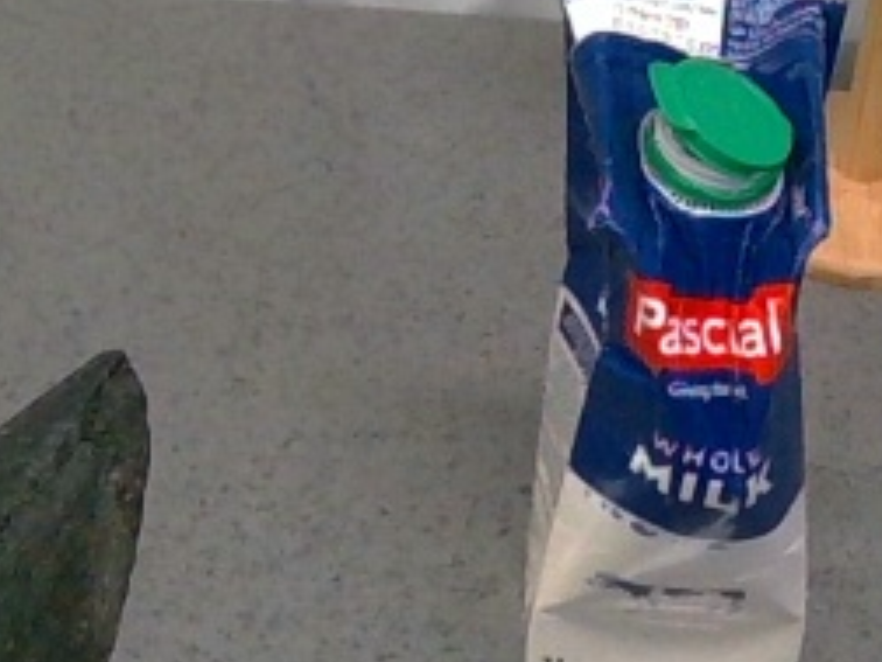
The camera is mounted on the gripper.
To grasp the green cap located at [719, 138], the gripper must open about 3.0 centimeters.
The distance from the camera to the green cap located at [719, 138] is 28.6 centimeters.
